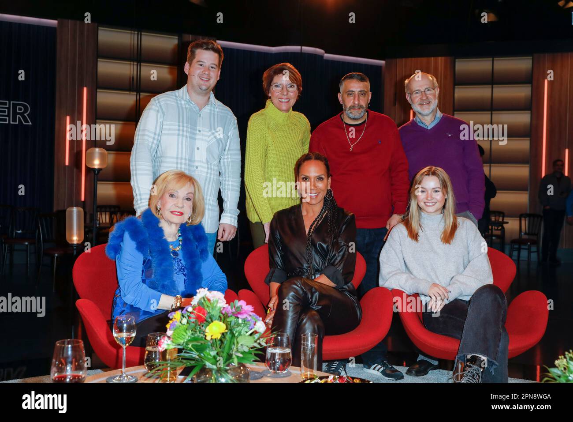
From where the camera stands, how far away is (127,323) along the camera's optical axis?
184 centimetres

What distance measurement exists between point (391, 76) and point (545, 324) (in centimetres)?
829

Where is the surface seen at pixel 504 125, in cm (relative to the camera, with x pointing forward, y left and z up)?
(995, -408, 160)

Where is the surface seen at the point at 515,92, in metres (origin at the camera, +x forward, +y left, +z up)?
(9.90, -4.27, 2.22)

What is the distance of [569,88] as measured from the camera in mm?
9617

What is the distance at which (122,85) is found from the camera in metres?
9.02

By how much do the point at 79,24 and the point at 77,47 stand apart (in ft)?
1.20

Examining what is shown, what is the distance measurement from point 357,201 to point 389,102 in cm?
763

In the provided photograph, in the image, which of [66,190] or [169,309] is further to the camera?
[66,190]

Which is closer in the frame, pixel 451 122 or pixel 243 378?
pixel 243 378

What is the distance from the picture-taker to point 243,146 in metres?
9.87

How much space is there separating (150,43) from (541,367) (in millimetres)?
7963

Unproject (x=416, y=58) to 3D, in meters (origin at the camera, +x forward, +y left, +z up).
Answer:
(10.23, -2.51, 2.94)

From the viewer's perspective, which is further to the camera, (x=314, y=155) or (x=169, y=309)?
(x=314, y=155)

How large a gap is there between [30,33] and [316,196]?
7.42m

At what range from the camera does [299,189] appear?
9.74ft

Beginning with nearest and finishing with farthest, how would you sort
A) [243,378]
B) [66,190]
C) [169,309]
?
[243,378] < [169,309] < [66,190]

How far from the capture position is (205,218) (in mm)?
3070

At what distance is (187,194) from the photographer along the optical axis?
2590 millimetres

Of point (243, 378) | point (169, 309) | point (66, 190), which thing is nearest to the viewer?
point (243, 378)

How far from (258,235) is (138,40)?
600 centimetres

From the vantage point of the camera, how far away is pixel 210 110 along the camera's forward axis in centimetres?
318

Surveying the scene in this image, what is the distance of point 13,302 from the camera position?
5.23 m
